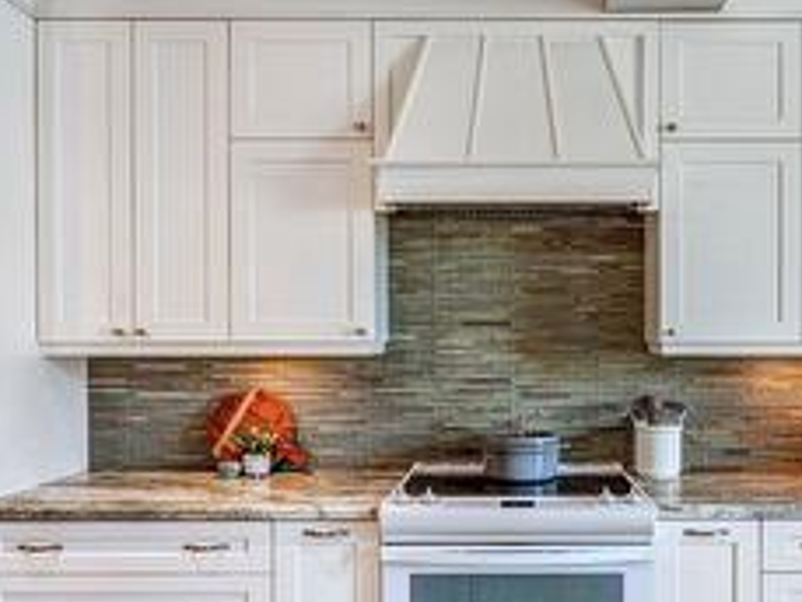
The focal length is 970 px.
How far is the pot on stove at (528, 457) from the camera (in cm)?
292.6
